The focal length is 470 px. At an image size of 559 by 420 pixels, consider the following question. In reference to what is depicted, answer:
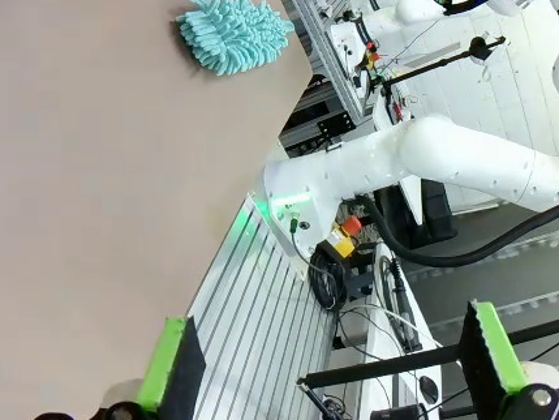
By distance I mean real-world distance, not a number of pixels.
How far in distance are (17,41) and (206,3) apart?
309mm

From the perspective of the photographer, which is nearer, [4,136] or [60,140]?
[4,136]

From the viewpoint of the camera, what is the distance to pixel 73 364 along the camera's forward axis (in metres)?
0.31

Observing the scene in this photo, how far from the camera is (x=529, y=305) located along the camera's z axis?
3201 mm

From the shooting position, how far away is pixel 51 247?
0.33 m

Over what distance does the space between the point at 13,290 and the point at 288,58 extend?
28.58 inches

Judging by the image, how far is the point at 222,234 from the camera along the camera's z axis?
53.3 cm

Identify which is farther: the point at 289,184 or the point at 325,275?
the point at 325,275

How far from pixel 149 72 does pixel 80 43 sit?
3.91 inches

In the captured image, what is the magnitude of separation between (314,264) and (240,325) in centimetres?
34.4

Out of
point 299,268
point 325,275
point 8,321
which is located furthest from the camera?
point 325,275

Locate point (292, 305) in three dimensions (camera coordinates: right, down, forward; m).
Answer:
(0.024, 0.191, 0.932)

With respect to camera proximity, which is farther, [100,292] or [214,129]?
[214,129]

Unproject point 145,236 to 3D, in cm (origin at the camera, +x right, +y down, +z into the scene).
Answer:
(-12.3, 2.4, 42.2)

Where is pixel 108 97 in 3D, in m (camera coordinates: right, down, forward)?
(-0.163, -0.105, 0.422)

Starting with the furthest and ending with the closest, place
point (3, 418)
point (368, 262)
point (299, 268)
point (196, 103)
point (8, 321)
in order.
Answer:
point (368, 262) → point (299, 268) → point (196, 103) → point (8, 321) → point (3, 418)

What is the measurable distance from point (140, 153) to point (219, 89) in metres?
0.21

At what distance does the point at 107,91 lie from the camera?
0.42m

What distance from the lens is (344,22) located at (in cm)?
206.3

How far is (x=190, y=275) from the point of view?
464mm

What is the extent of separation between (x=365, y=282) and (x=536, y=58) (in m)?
2.79

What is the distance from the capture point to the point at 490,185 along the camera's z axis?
0.81 metres

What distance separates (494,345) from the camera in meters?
0.11
